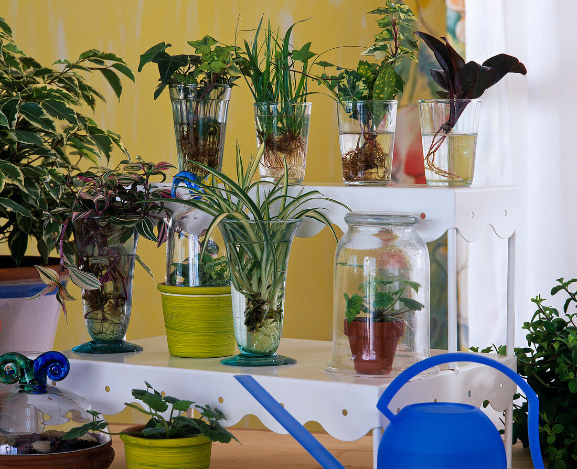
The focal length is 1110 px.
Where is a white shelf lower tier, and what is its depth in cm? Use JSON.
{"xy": [284, 384], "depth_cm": 161.0}
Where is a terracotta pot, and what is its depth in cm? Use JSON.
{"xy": [373, 344], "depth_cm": 159.6}
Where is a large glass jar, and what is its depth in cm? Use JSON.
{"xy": [380, 296], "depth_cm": 159.7}
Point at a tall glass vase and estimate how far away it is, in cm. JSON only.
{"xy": [258, 287], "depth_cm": 168.0}
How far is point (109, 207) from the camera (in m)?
1.815
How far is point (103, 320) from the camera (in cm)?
185.6
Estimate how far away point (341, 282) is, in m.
1.661
